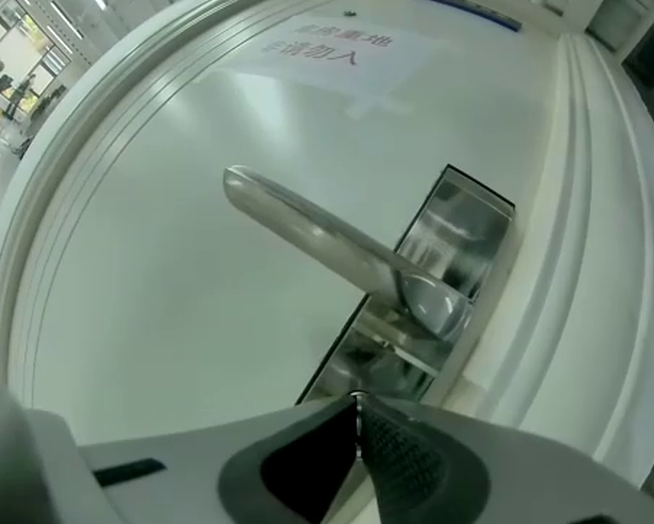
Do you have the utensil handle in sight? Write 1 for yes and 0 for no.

0

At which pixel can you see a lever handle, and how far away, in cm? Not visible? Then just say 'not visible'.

column 316, row 235, 9.7 cm

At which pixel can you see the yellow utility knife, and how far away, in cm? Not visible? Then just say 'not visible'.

not visible

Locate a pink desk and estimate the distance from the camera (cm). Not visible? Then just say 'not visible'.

not visible

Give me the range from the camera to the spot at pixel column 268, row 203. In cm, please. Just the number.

10.3

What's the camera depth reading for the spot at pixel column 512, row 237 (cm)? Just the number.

13.5

